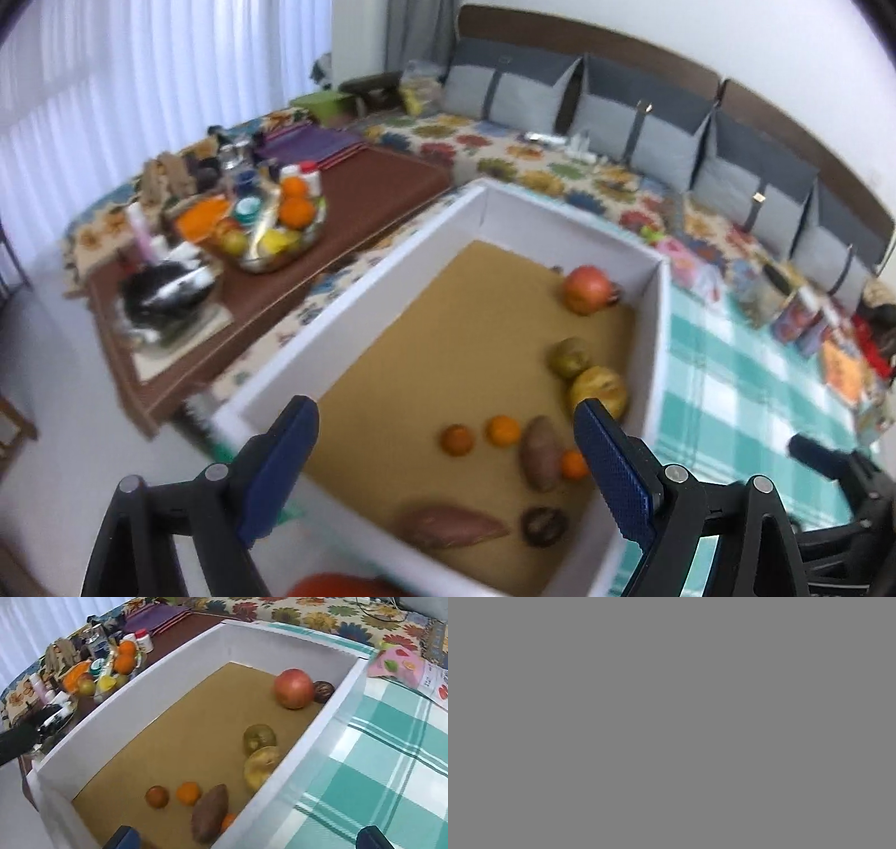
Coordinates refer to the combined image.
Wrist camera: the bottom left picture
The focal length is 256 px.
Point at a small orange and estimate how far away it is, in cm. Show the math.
Pixel: (188, 793)
Edge pixels: (179, 802), (197, 784)
Size in pixels = √((197 − 179)² + (802 − 784)²) = 25 px
Actual size ≈ 3.4 cm
Depth = focal length × actual size ÷ size in pixels = 256 × 3.4 ÷ 25 = 34.8 cm
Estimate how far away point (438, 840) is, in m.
0.255
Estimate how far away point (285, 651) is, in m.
0.440
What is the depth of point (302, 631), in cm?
61.9
